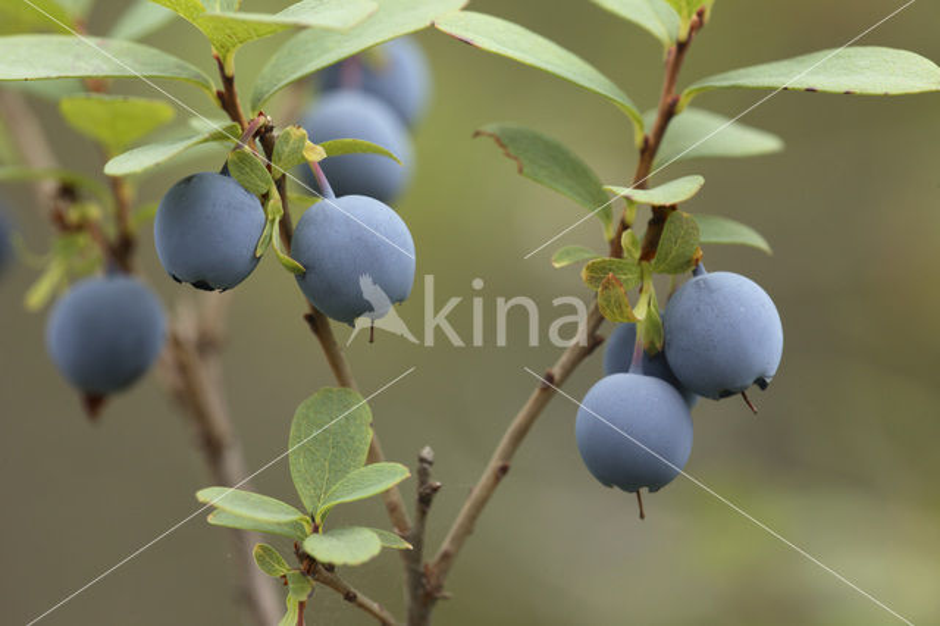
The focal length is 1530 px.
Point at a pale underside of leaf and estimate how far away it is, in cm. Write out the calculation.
Pixel: (535, 55)
Opposite edges: (447, 15), (642, 116)
Size in pixels = sqrt((642 - 447)^2 + (116 - 15)^2) = 220 px
Actual size: about 1.7 cm
Depth = focal length * actual size / size in pixels = 1530 * 1.7 / 220 = 11.8 cm
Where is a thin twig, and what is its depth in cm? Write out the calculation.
Pixel: (564, 359)
Opposite edges: (423, 623), (701, 24)
Size in pixels = sqrt((701 - 423)^2 + (623 - 24)^2) = 660 px
Actual size: about 5.4 cm
Depth = focal length * actual size / size in pixels = 1530 * 5.4 / 660 = 12.5 cm
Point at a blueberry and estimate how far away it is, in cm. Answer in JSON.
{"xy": [354, 257], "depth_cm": 11.0}
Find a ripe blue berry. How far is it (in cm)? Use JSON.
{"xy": [723, 335], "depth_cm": 11.3}
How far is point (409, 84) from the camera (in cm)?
18.6
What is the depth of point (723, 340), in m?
0.11
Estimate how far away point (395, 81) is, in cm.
18.4
